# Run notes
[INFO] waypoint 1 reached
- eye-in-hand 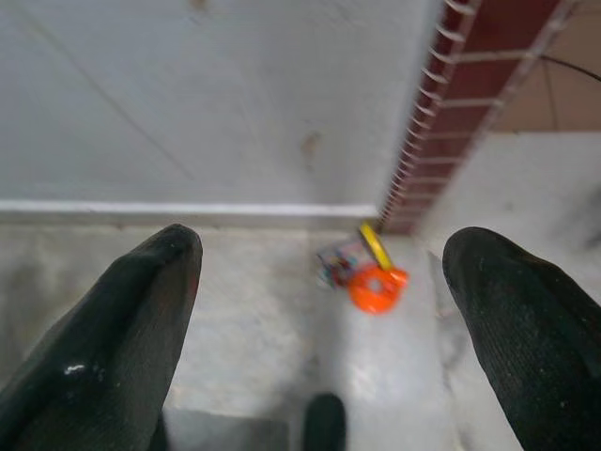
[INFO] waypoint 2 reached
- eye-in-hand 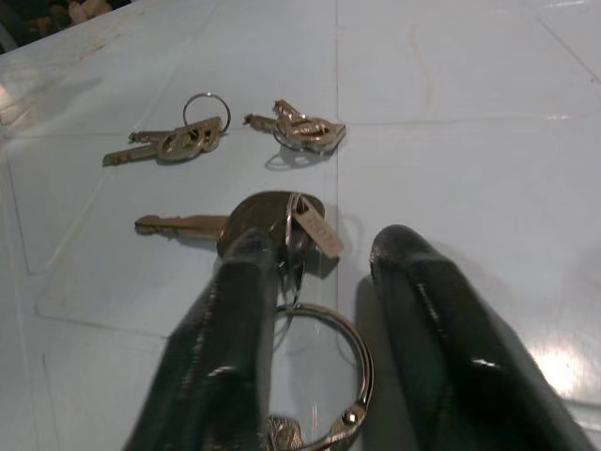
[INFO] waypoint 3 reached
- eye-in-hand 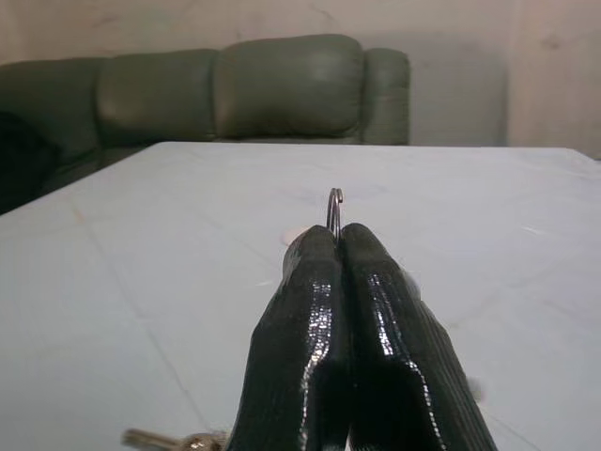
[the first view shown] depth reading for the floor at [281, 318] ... 658 millimeters
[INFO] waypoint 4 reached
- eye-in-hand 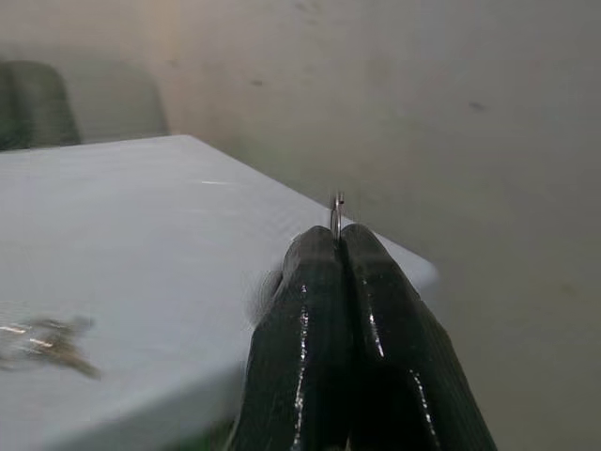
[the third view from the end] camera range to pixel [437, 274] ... 79 millimeters
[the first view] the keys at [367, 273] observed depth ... 646 millimeters
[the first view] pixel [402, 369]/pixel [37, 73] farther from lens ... Pixel [402, 369]
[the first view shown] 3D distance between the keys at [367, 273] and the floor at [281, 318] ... 169 millimeters
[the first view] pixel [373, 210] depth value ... 601 millimeters
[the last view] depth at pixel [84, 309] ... 264 millimeters
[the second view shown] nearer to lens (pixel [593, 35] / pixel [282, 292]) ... Pixel [282, 292]
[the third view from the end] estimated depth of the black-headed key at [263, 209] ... 122 millimeters
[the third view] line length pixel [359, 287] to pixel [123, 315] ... 238 millimeters
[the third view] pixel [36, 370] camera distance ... 217 millimeters
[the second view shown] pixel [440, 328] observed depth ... 67 millimeters
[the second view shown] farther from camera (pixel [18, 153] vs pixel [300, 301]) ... Pixel [18, 153]
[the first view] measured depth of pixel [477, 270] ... 85 millimeters
